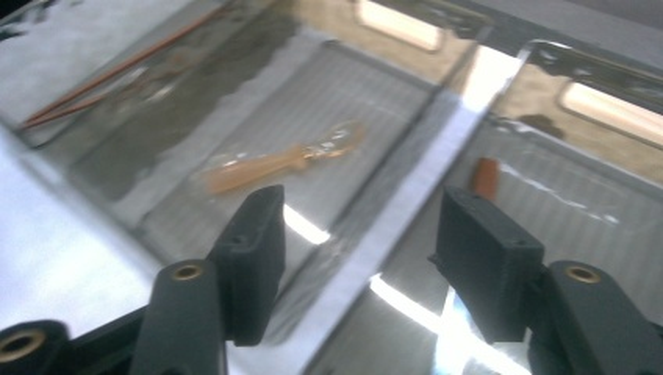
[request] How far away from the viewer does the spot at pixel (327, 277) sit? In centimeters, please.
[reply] Approximately 22.4 centimeters.
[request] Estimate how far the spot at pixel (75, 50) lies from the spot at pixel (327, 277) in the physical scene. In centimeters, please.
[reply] Approximately 33.3 centimeters.
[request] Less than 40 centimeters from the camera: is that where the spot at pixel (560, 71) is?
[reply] Yes.
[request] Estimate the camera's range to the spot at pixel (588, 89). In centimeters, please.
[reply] Approximately 23.2 centimeters.
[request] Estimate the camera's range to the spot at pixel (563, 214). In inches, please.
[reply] Approximately 9.6 inches.
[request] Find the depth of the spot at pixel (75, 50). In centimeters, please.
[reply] Approximately 33.1 centimeters.
